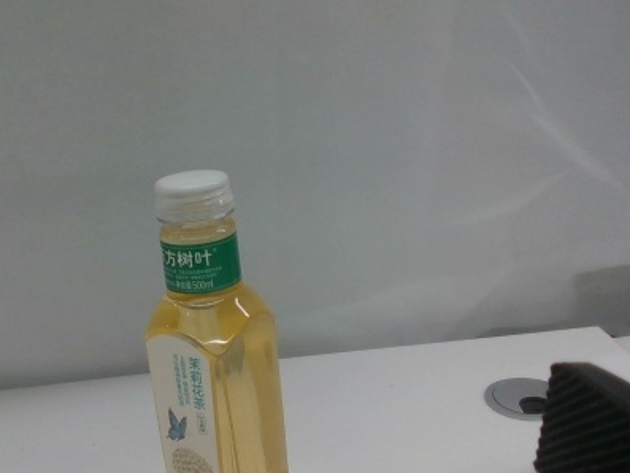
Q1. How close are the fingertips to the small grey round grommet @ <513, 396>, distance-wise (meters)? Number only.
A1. 0.447

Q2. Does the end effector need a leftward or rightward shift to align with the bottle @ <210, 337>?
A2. left

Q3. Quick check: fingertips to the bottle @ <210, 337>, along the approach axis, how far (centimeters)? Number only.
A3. 21.5

